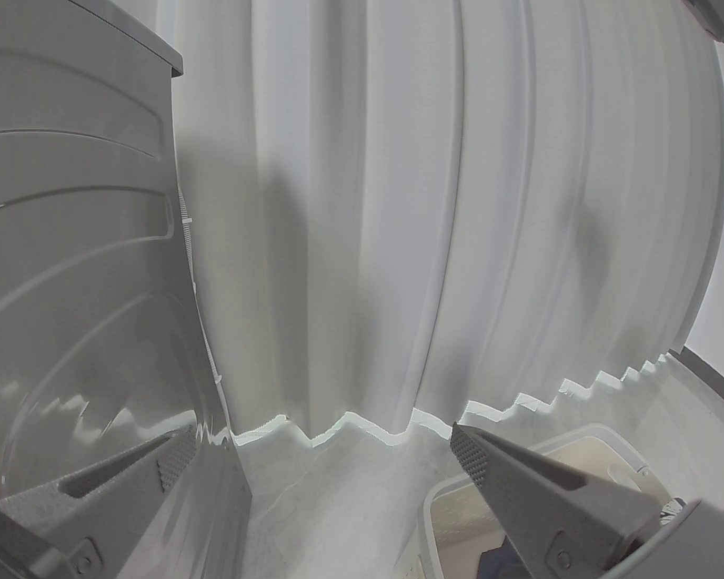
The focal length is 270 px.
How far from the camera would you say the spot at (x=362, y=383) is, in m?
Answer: 0.716 metres
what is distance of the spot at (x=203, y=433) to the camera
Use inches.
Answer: 11.9 inches
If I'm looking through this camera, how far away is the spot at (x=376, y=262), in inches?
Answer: 23.2 inches
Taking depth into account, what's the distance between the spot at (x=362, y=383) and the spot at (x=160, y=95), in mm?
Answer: 719 millimetres
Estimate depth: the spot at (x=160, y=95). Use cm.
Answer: 19.5 centimetres
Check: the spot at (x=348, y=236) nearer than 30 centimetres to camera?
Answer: no
